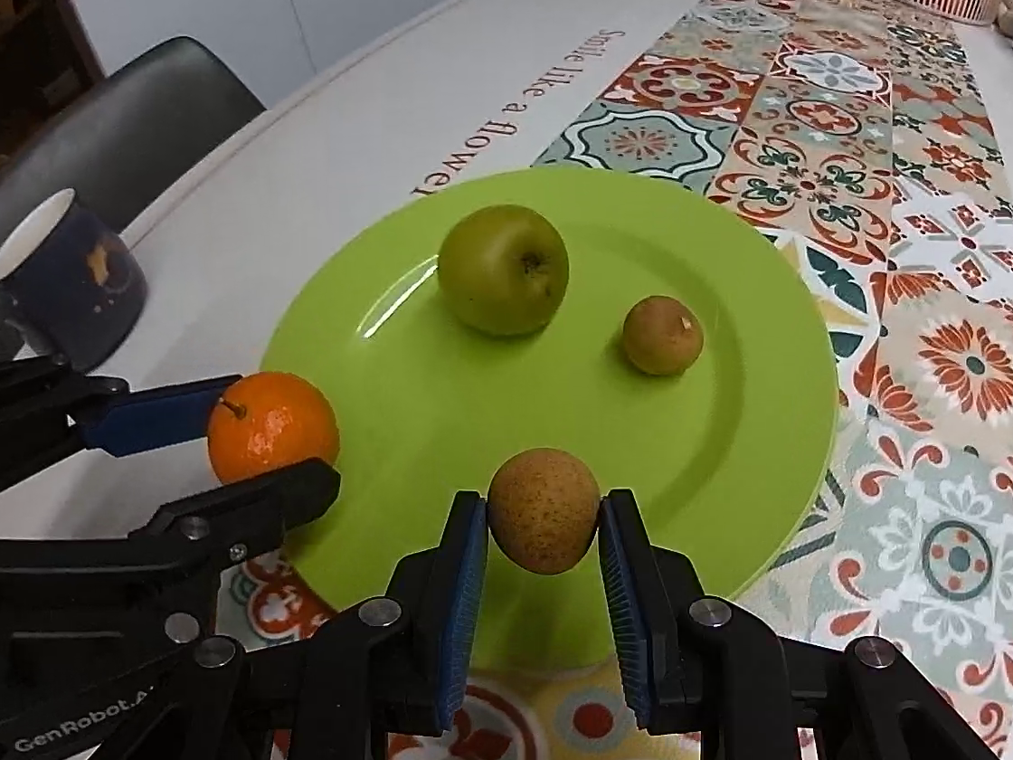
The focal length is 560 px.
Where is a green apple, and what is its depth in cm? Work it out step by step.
Pixel: (502, 269)
Endpoints: (503, 204), (503, 338)
Apparent size = 338 − 204 = 134 px
True size ≈ 5.0 cm
Depth = focal length × true size / apparent size = 560 × 5.0 / 134 = 20.9 cm
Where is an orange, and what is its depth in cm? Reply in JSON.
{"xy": [272, 426], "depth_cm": 14.4}
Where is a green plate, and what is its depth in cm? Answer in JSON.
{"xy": [769, 367], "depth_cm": 18.5}
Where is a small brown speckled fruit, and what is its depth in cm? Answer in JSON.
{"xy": [544, 509], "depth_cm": 10.8}
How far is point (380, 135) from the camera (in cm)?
35.6
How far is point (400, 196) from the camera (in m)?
0.303
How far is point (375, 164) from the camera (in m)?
0.330
